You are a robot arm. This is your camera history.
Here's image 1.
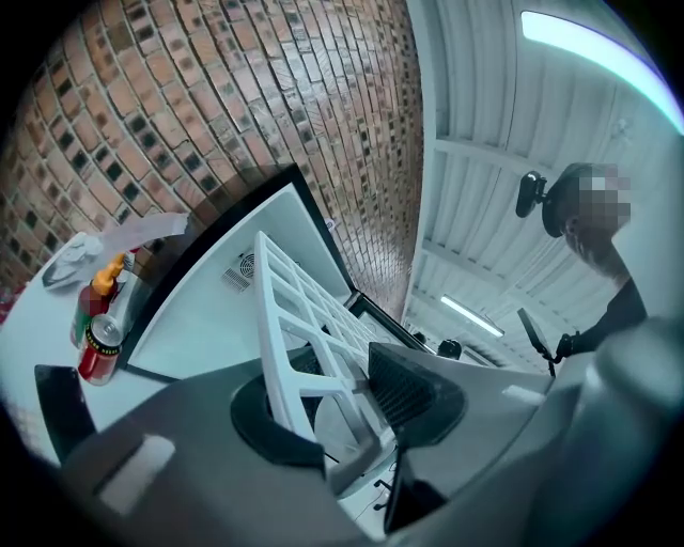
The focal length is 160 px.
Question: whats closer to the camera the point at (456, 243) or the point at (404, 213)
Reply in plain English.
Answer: It looks like the point at (404, 213) is nearer.

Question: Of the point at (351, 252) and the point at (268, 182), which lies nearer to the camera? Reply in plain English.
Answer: The point at (268, 182) is closer.

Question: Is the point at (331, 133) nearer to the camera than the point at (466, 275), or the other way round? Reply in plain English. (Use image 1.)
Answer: The point at (331, 133), it seems.

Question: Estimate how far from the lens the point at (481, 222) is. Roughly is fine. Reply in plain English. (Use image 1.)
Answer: Approximately 1.5 meters.

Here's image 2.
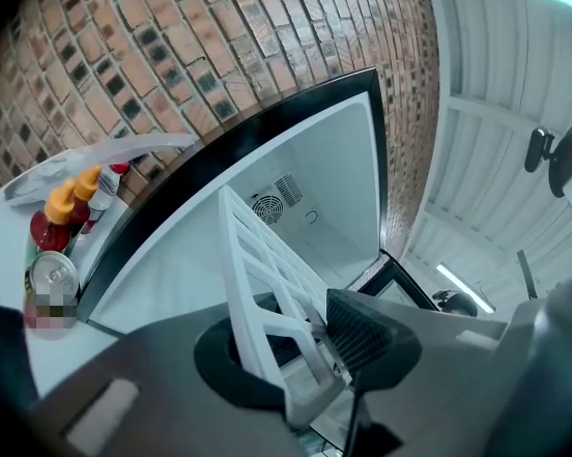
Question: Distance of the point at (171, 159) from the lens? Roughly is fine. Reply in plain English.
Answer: It's roughly 0.3 meters from the lens.

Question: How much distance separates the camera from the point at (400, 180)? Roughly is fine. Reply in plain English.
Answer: The camera is 0.9 meters from the point at (400, 180).

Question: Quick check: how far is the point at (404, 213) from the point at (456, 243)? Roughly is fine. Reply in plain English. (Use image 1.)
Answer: Just about 1.2 meters.

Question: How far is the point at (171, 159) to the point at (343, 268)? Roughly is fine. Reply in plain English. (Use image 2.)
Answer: About 0.5 meters, straight-line.

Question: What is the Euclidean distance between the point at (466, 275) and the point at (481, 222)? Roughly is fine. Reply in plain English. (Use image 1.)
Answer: About 0.9 meters.

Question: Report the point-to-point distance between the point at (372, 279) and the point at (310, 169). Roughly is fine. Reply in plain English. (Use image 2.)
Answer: Best guess: 0.3 meters.

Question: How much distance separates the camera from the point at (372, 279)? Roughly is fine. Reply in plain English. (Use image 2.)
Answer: 0.3 meters, roughly.

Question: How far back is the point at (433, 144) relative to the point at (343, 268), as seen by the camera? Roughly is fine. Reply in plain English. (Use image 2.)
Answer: About 0.5 meters.

